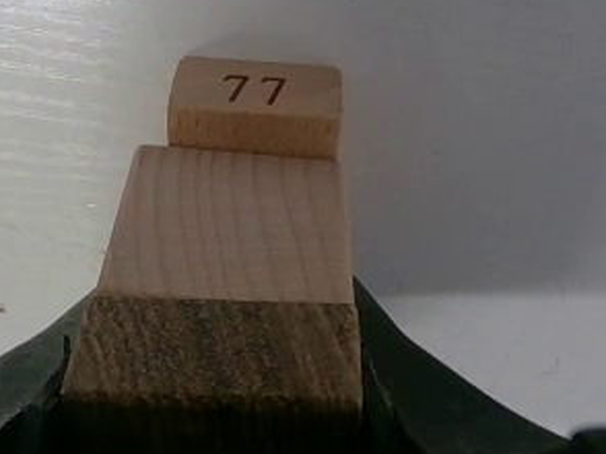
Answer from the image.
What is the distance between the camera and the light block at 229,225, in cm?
9.9 cm

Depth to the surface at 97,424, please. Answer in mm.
83 mm

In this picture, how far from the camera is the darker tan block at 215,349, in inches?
3.3 in

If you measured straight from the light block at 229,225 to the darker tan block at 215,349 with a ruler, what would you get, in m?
0.019 m

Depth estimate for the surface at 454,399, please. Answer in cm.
8.9 cm

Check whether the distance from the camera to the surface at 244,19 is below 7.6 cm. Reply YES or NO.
NO

